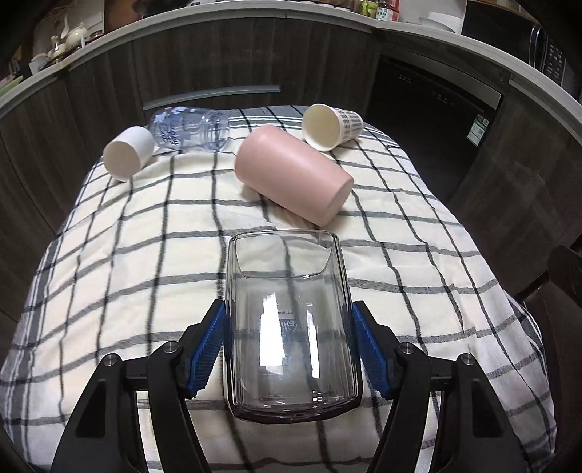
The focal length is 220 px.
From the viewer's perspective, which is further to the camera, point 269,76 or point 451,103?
point 269,76

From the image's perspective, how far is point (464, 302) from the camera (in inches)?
7.02

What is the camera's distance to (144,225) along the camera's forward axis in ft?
0.684

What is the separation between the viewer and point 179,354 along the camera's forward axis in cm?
6.9

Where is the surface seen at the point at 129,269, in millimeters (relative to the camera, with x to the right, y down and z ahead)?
(-152, 21, 175)

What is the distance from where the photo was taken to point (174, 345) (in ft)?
0.236

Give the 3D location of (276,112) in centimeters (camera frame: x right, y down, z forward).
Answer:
(-2.4, -28.2, 41.0)

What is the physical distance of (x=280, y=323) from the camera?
0.337ft

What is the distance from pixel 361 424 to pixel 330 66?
105.3 cm

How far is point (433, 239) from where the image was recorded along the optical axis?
229mm

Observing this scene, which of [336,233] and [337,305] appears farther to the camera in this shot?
[336,233]

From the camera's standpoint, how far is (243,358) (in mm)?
91

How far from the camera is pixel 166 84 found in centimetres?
62.0

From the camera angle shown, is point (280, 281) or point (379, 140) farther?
point (379, 140)

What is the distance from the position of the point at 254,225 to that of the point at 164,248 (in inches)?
3.66

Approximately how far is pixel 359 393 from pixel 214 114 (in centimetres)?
33.7

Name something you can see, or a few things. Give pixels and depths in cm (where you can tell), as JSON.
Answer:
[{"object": "pink tumbler", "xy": [291, 178], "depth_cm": 19.5}, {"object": "clear cylindrical glass cup", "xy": [289, 328]}, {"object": "patterned paper cup", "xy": [331, 126], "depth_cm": 28.4}, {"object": "clear plastic bottle", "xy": [189, 127]}, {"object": "small white cup", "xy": [127, 153], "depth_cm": 22.1}, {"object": "checked white cloth", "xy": [127, 255], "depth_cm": 18.4}]

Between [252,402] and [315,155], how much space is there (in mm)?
199
